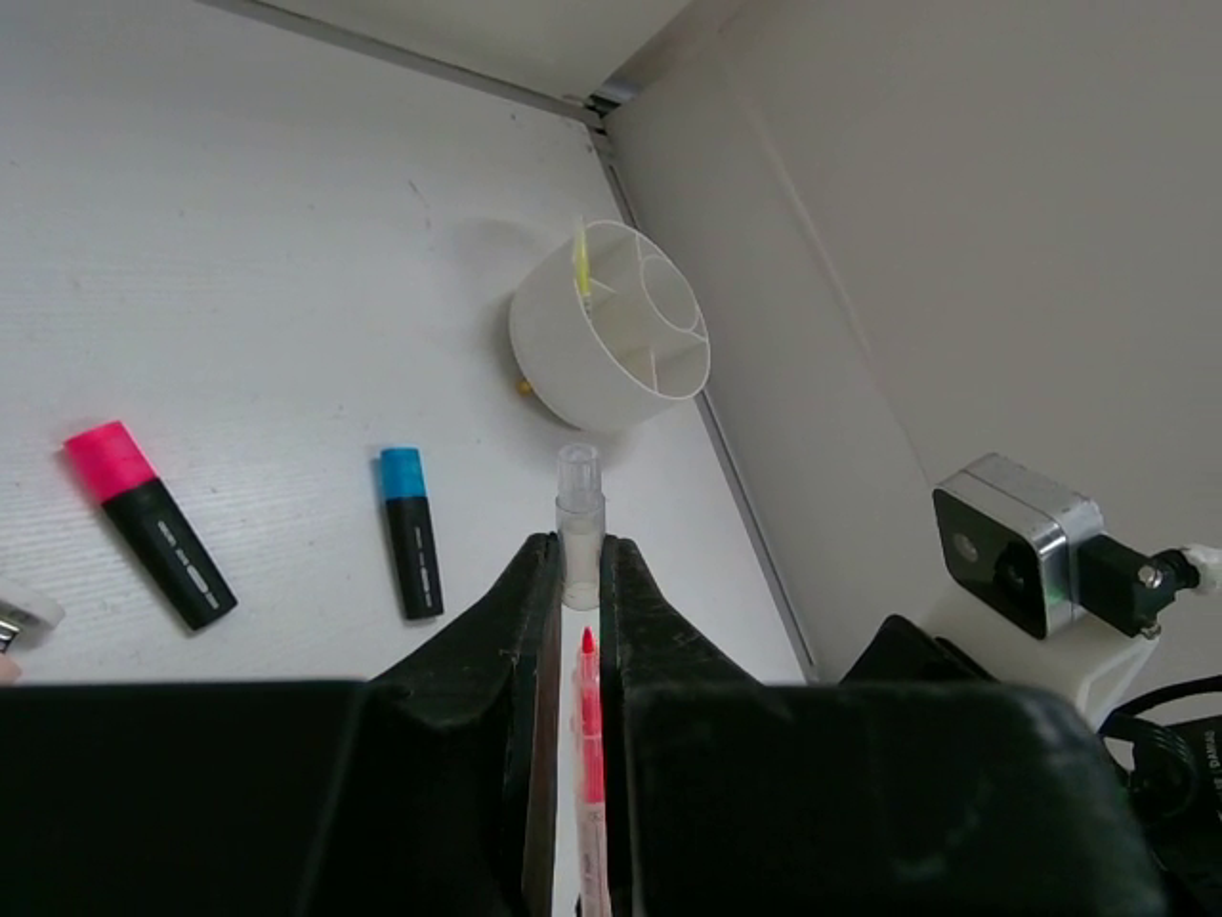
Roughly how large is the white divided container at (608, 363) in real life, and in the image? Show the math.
Real size ≈ 13.5 cm
Edge pixels: (555, 252), (660, 410)
Apparent size = sqrt((660 - 555)^2 + (410 - 252)^2) = 190 px
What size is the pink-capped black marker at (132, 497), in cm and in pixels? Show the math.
Real size ≈ 10.4 cm
Edge pixels: (88, 431), (215, 619)
Apparent size = sqrt((215 - 88)^2 + (619 - 431)^2) = 227 px
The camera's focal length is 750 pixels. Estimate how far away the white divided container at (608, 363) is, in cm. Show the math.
Distance from the camera = focal length * real size / apparent size = 750 * 13.5 / 190 = 53.3 cm
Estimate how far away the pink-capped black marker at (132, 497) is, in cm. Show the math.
Distance from the camera = focal length * real size / apparent size = 750 * 10.4 / 227 = 34.4 cm
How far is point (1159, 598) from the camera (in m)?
0.19
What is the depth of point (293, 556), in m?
0.40
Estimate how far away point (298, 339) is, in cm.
45.3
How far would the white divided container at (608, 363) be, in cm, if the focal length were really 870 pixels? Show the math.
Distance from the camera = focal length * real size / apparent size = 870 * 13.5 / 190 = 61.8 cm
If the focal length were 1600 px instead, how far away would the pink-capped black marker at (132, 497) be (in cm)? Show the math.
Distance from the camera = focal length * real size / apparent size = 1600 * 10.4 / 227 = 73.3 cm
